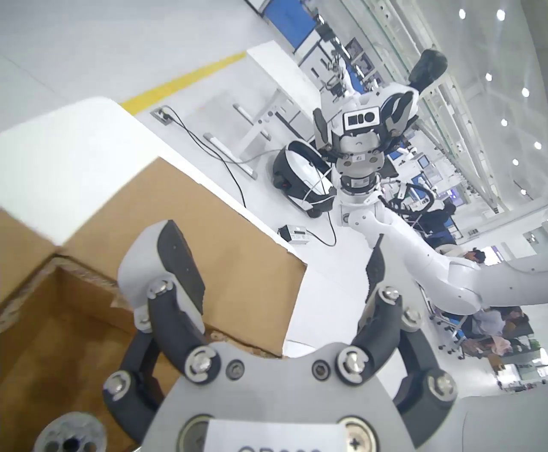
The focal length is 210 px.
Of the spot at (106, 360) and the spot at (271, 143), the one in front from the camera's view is the spot at (106, 360).
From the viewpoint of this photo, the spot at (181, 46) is 185 centimeters away.
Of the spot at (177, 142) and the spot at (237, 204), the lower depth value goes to the spot at (237, 204).
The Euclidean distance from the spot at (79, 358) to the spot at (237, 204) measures 40 centimeters.
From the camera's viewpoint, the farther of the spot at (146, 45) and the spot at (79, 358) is the spot at (146, 45).
